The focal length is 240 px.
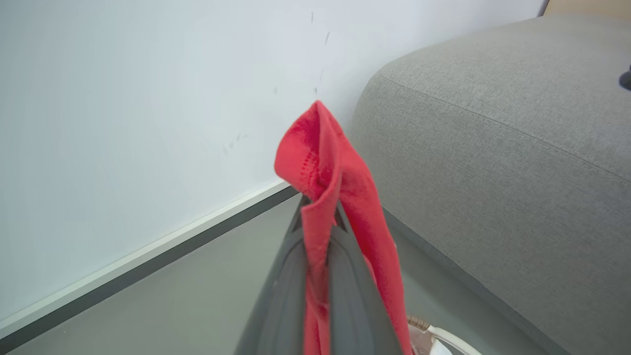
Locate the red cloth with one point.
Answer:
[325, 162]

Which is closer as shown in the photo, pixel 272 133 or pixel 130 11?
pixel 130 11

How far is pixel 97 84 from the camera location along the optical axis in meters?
0.272

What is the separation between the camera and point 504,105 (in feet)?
0.919

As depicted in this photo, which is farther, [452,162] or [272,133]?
[272,133]

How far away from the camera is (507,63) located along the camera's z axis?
12.96 inches

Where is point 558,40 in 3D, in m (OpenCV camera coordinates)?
(0.448, -0.275, 0.408)

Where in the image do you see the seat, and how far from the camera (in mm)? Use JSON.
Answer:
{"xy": [493, 173], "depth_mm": 281}

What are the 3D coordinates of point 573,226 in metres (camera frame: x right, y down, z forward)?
(0.269, 0.040, 0.236)

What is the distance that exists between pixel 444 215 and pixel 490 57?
24.9 cm

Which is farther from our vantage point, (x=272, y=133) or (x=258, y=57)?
(x=272, y=133)

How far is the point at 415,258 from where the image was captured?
488 millimetres

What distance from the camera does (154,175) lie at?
37.4 centimetres

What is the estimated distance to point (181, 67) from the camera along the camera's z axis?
1.045ft

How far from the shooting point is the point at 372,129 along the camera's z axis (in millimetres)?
397

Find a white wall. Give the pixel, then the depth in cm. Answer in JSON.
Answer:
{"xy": [122, 98], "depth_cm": 29.6}

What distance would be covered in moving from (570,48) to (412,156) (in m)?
0.349

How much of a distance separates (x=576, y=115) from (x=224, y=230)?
1.928ft

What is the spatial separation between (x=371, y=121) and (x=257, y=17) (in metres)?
0.235

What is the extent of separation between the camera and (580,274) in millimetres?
241

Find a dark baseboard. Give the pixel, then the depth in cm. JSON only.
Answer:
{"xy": [149, 267], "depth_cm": 44.5}
